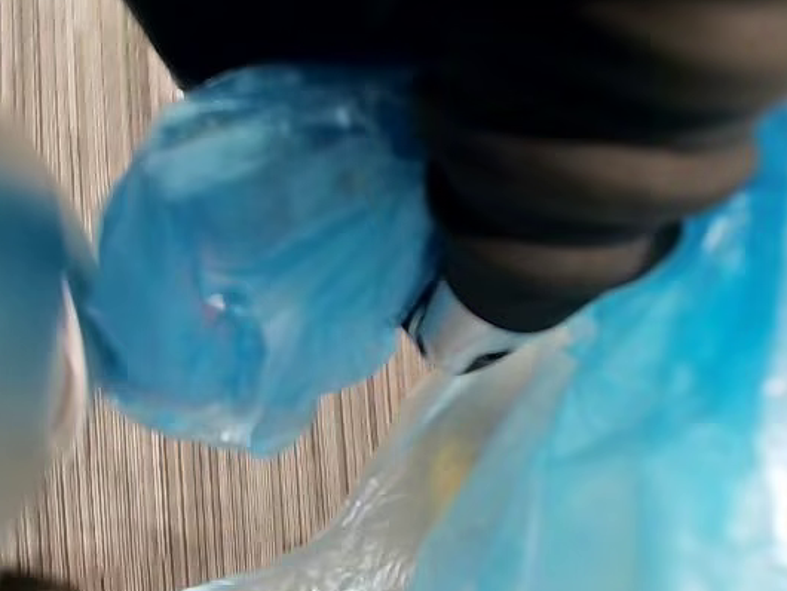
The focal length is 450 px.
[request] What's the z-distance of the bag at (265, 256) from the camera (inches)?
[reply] That's 3 in.
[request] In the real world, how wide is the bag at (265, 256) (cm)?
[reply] About 6 cm, judging by the image.
